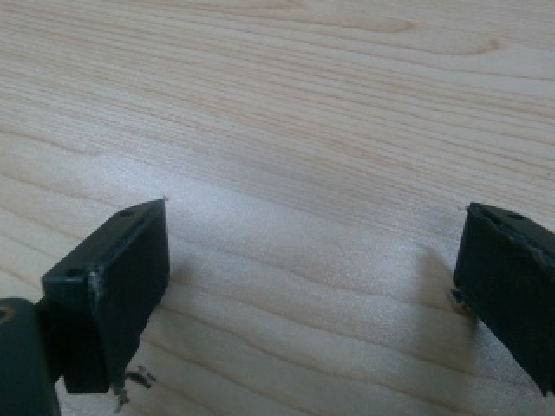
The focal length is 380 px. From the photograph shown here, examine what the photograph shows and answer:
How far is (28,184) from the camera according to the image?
0.379 feet

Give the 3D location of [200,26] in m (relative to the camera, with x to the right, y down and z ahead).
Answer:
(-0.031, -0.073, 0.151)

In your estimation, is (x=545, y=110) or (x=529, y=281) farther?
(x=545, y=110)

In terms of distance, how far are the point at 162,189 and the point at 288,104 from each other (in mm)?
52

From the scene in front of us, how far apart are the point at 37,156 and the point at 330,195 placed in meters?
0.095

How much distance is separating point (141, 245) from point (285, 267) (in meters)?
0.041

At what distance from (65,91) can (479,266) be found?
5.60 inches

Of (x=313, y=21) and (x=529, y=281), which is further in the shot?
(x=313, y=21)

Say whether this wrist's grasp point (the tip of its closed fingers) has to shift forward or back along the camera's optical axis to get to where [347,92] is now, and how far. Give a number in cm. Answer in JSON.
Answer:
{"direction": "forward", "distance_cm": 2.2}

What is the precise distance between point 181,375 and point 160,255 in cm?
2.9

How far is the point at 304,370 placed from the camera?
0.091 meters

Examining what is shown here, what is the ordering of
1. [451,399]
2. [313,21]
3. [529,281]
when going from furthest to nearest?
[313,21]
[451,399]
[529,281]

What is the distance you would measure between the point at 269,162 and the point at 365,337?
59 millimetres

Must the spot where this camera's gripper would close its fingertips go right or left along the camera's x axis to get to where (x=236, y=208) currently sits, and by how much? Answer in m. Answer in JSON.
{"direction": "left", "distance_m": 0.020}

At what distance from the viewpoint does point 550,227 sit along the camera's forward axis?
0.110 m

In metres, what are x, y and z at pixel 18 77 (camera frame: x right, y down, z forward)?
(-0.096, -0.048, 0.137)

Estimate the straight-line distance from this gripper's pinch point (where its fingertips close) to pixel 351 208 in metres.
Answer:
0.015

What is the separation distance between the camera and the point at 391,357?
0.093 m

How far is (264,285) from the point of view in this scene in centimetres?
10.1

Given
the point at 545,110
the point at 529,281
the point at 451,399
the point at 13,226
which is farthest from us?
the point at 545,110

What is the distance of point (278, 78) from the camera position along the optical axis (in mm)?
137

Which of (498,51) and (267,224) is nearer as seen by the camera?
(267,224)

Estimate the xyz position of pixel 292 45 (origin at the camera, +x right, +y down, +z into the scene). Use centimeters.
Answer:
(0.6, -6.3, 14.6)

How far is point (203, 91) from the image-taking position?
0.441 feet

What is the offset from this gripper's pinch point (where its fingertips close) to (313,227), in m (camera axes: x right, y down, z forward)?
(0.002, -0.001, -0.003)

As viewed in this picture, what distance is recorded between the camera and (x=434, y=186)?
117 mm

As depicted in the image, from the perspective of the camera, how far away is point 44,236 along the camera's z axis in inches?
4.23
